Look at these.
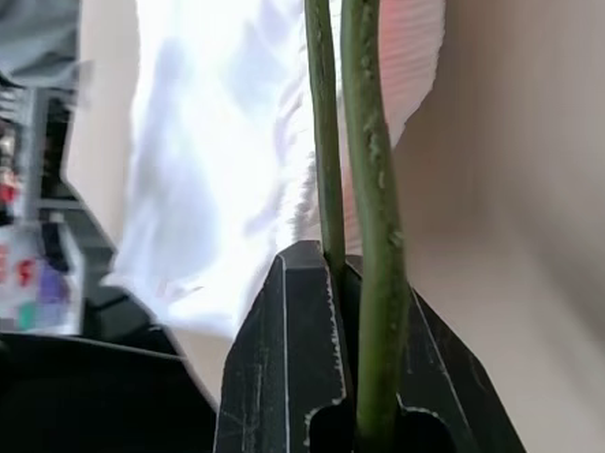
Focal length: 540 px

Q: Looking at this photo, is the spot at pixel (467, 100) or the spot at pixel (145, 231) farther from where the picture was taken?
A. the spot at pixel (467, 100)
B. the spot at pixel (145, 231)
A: B
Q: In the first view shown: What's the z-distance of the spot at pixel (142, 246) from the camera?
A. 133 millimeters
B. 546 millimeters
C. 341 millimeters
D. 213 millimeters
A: C
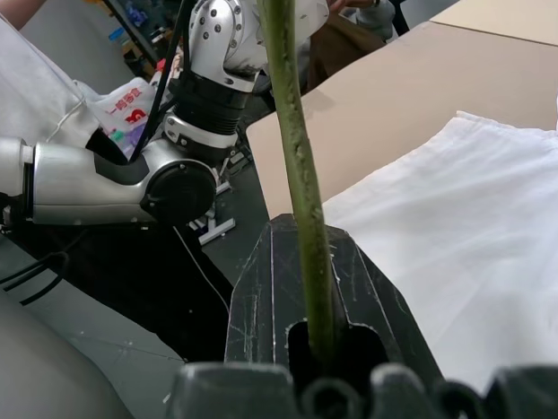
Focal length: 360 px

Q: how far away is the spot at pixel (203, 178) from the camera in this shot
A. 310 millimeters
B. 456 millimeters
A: A
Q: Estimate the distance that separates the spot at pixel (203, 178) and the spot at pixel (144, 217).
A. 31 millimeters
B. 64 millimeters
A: B
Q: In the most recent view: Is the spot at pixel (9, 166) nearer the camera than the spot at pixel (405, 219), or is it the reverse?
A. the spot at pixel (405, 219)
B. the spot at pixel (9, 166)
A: B
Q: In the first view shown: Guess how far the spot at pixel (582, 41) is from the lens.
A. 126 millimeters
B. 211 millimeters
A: A
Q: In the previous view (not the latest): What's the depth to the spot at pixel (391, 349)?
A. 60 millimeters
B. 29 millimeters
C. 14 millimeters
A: A
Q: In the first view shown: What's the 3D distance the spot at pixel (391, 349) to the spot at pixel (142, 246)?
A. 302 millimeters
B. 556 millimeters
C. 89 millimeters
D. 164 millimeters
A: A
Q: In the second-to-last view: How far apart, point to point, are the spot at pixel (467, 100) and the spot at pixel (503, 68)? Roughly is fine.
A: 12 millimeters
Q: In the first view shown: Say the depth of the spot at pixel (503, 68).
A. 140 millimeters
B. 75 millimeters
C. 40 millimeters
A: A
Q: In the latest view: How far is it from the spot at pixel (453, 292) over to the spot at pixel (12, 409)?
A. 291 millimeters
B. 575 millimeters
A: A
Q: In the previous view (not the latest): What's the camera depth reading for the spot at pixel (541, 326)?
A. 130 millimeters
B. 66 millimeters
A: A
